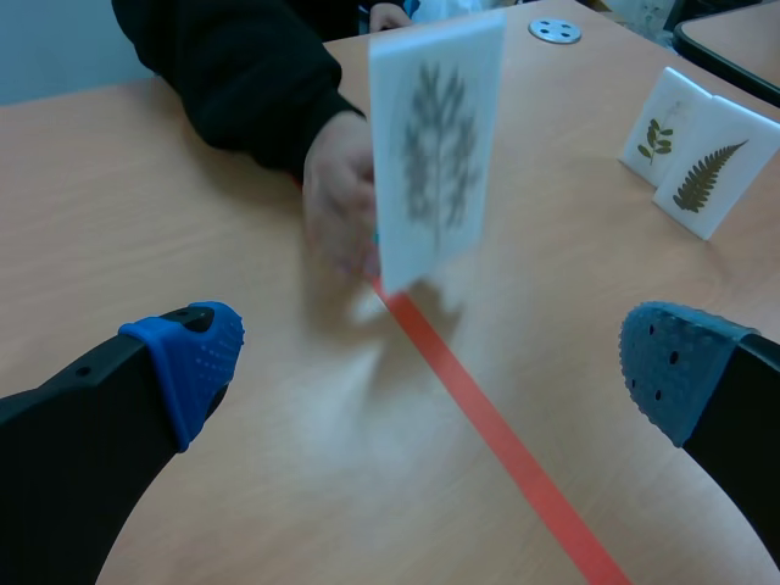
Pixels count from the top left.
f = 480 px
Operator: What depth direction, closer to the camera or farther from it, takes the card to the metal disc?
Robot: Farther.
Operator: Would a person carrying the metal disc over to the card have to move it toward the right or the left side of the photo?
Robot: Left.
